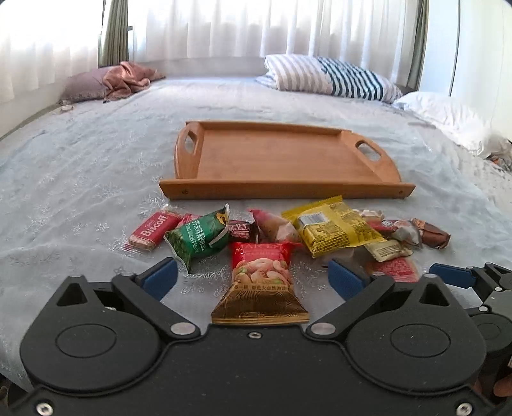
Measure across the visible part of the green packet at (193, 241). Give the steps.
Real span ≈ 6.1 cm
Opposite edges: (174, 254), (229, 218)
Span in the image = √((229 − 174)² + (254 − 218)²) = 66 px
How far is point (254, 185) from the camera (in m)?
0.287
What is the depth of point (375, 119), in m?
0.854
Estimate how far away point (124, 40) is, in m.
1.178
